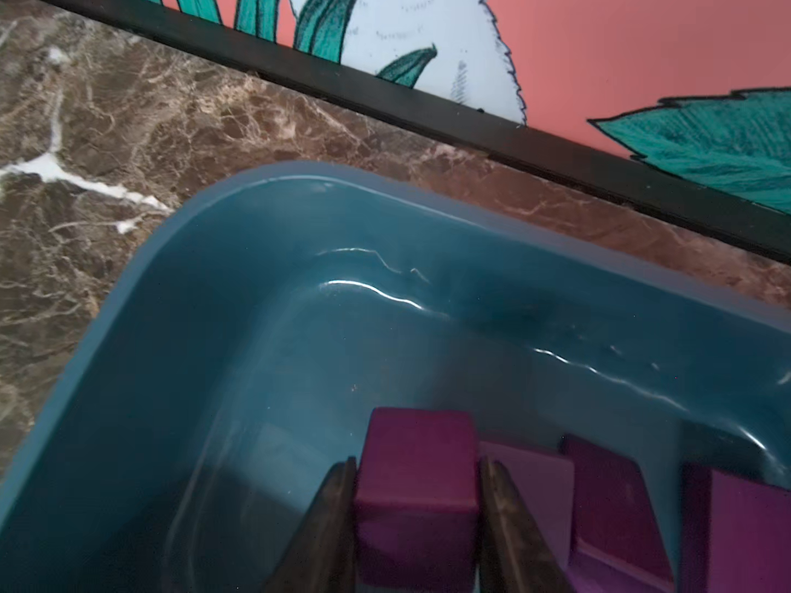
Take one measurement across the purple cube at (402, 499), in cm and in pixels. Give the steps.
Actual size ≈ 2.7 cm
Edge pixels: (354, 497), (478, 503)
Size in pixels = √((478 - 354)² + (503 - 497)²) = 124 px
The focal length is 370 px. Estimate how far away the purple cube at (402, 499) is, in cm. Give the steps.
Distance from the camera = focal length × actual size / size in pixels = 370 × 2.7 / 124 = 8.1 cm
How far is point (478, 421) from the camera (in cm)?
14.5
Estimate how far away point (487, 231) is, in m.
0.099
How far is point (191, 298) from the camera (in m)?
0.116
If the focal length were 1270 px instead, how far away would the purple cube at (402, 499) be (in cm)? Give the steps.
Distance from the camera = focal length × actual size / size in pixels = 1270 × 2.7 / 124 = 27.7 cm
